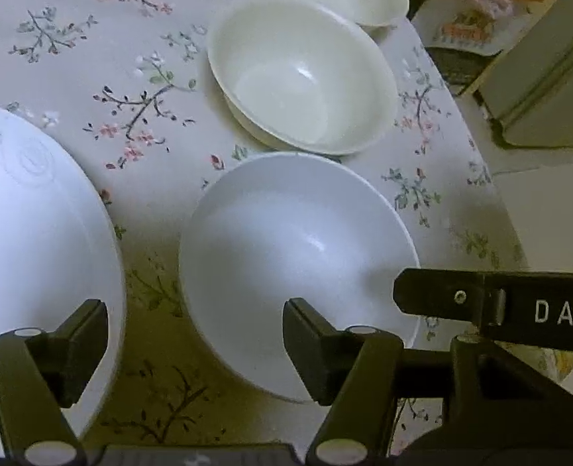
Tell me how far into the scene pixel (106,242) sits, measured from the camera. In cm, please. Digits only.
17.7
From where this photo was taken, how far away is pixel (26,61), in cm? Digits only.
24.3
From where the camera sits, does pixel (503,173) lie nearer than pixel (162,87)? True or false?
False
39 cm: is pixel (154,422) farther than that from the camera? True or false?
False
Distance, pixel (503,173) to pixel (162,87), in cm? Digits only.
75.9
